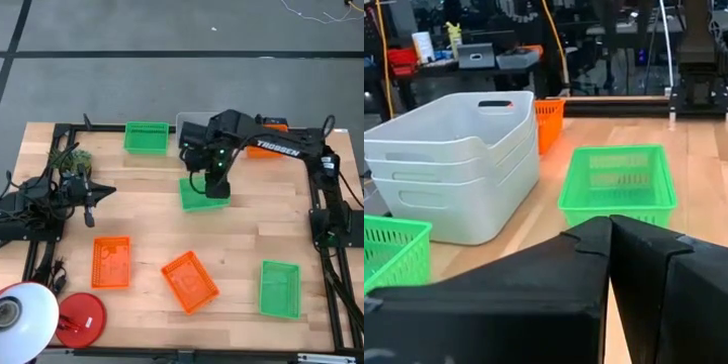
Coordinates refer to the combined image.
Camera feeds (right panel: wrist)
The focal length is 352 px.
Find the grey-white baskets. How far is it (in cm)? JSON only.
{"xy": [461, 159], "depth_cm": 34.1}
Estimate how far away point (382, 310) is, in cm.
3.6
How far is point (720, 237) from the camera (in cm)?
37.0
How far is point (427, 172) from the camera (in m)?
0.350
